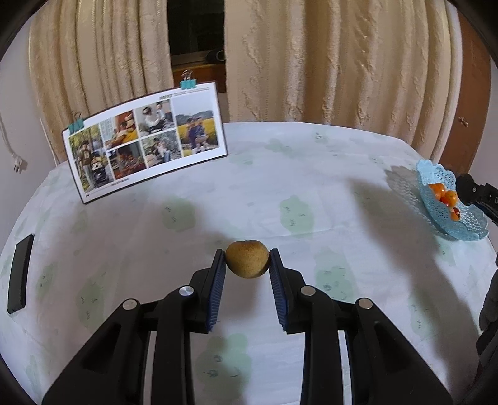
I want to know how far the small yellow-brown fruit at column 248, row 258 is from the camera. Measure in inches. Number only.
4.3
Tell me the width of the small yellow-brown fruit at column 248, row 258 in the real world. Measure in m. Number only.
0.027
